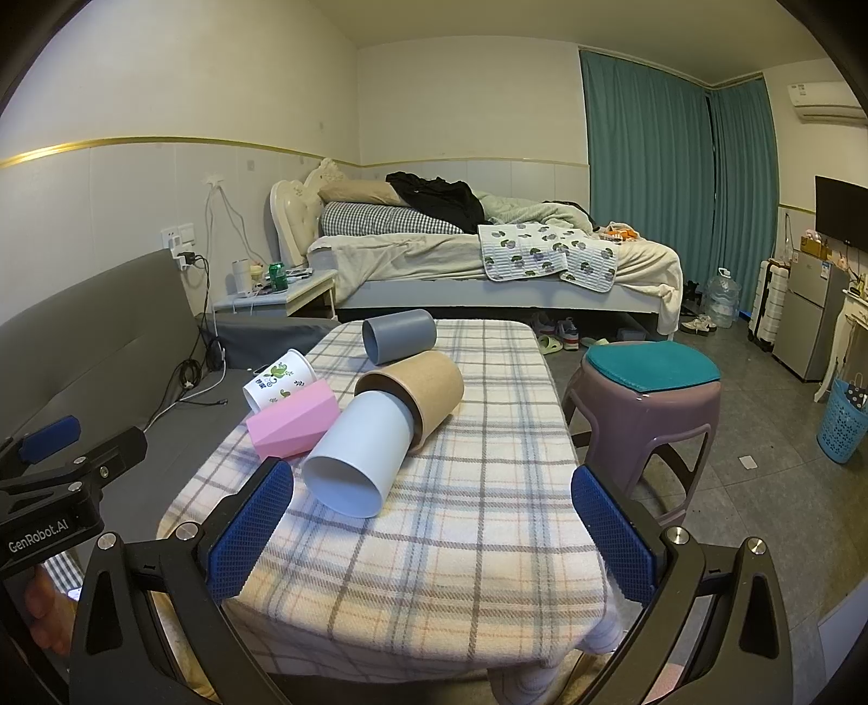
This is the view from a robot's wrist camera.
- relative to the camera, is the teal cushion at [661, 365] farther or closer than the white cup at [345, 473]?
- Farther
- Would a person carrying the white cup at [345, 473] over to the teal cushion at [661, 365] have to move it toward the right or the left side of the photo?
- Right
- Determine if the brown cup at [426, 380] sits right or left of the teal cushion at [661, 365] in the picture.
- Left
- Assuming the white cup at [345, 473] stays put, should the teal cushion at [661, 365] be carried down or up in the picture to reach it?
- Down
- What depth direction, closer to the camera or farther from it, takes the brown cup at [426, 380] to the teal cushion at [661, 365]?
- Farther
